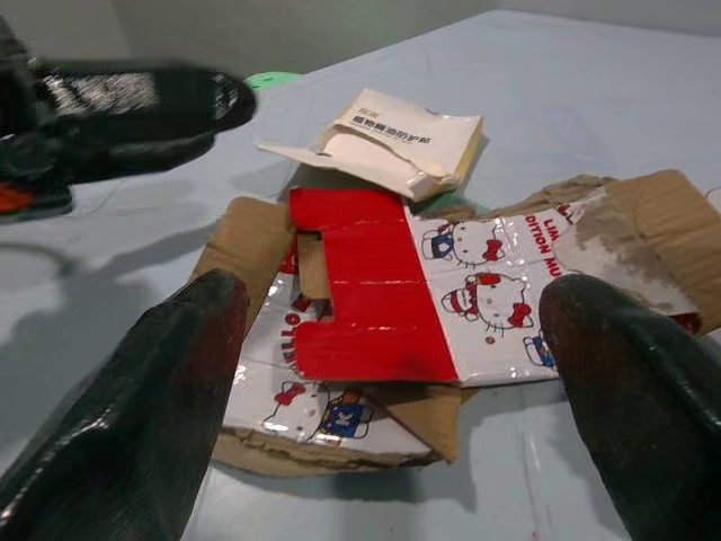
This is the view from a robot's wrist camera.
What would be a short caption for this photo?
Flattened cardboard packaging on a pale table
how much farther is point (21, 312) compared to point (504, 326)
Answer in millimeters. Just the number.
34
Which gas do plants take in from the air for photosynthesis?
Carbon dioxide
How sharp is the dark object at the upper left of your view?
Blurry and out of focus
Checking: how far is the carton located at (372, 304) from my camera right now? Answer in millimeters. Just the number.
175
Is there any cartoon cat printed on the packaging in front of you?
Yes, a cartoon cat is printed on it.
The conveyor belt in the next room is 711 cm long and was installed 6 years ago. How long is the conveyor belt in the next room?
711 cm
